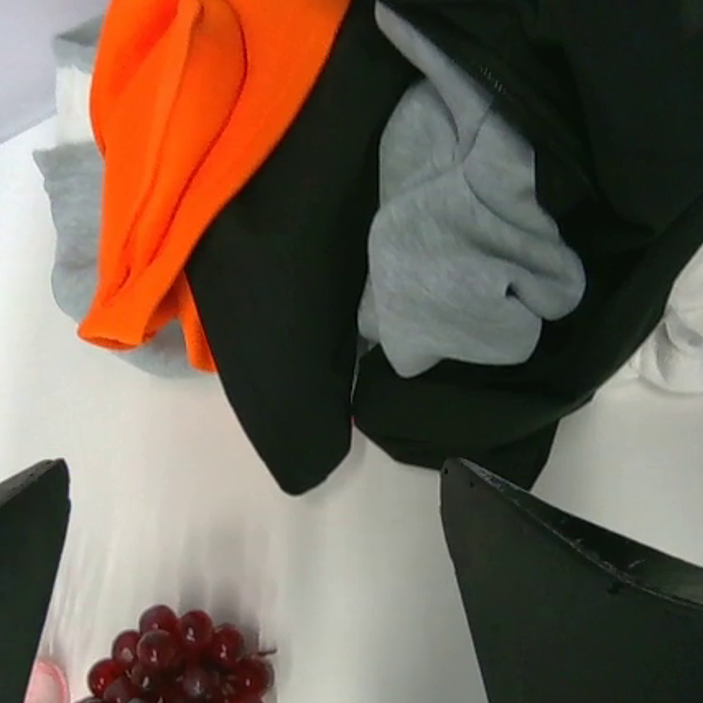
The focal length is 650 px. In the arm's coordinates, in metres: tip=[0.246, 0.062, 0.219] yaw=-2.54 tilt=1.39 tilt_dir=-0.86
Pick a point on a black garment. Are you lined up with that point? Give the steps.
Black garment: pixel (613, 148)
Going straight down, the gripper lands at: (483, 599)
Error right in the image ≈ 0.091 m
Error up in the image ≈ 0.089 m
Image right, in the arm's axes = (cos(yaw), sin(yaw)) = (cos(-2.54), sin(-2.54)) = (-0.824, -0.566)
Image up, in the arm's axes = (-sin(yaw), cos(yaw)) = (0.566, -0.824)
Move = error right × image right + error up × image up = 0.091 × (-0.824, -0.566) + 0.089 × (0.566, -0.824) = (-0.025, -0.125) m
New position = tip + move = (0.246, 0.062) + (-0.025, -0.125) = (0.221, -0.063) m
Distance to move = √((-0.025)² + (-0.125)²) = 0.127 m
Lined up (within 0.02 m)? 0.127 ≥ 0.02, so no
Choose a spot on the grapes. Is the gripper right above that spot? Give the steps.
Grapes: pixel (160, 700)
Going straight down, the gripper lands at: (483, 599)
Error right in the image ≈ -0.158 m
Error up in the image ≈ -0.042 m
Image right, in the arm's axes = (cos(yaw), sin(yaw)) = (cos(-2.54), sin(-2.54)) = (-0.824, -0.566)
Image up, in the arm's axes = (-sin(yaw), cos(yaw)) = (0.566, -0.824)
Move = error right × image right + error up × image up = -0.158 × (-0.824, -0.566) + (-0.042) × (0.566, -0.824) = (0.106, 0.124) m
New position = tip + move = (0.246, 0.062) + (0.106, 0.124) = (0.352, 0.186) m
Distance to move = √(0.106² + 0.124²) = 0.163 m
Lined up (within 0.02 m)? 0.163 ≥ 0.02, so no
